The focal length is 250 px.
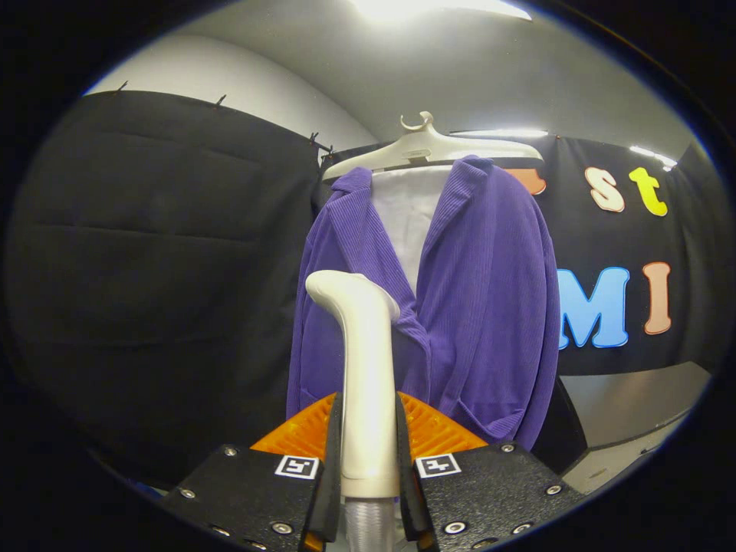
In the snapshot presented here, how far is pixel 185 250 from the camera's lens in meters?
0.629

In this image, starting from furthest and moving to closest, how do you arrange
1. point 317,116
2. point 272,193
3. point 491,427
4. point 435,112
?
1. point 435,112
2. point 317,116
3. point 272,193
4. point 491,427

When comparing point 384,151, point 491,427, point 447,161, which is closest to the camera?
point 491,427

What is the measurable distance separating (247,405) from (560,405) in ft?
3.194

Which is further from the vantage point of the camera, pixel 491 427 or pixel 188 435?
pixel 188 435

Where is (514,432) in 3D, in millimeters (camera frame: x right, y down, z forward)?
(183, 221, 212)

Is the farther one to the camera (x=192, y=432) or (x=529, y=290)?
(x=192, y=432)

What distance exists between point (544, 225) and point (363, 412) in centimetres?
31.8

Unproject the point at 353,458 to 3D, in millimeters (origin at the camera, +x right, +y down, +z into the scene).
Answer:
(-6, 91, 81)

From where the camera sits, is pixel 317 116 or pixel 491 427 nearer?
pixel 491 427

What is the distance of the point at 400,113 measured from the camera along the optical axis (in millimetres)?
2399

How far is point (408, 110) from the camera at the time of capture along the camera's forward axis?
231.9cm

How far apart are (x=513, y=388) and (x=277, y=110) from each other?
2373 millimetres

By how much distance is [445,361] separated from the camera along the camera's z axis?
26.2 cm

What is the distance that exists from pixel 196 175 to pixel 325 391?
2.806ft

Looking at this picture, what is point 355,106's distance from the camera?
7.587 feet

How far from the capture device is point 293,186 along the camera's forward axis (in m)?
1.033

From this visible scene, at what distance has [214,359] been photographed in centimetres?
68.5

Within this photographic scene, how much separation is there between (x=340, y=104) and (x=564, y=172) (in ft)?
8.790

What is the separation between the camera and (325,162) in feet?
3.959

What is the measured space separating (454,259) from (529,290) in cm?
10.2

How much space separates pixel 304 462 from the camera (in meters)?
0.060

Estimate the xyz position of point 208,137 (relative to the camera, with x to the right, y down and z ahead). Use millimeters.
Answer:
(-602, -615, 669)
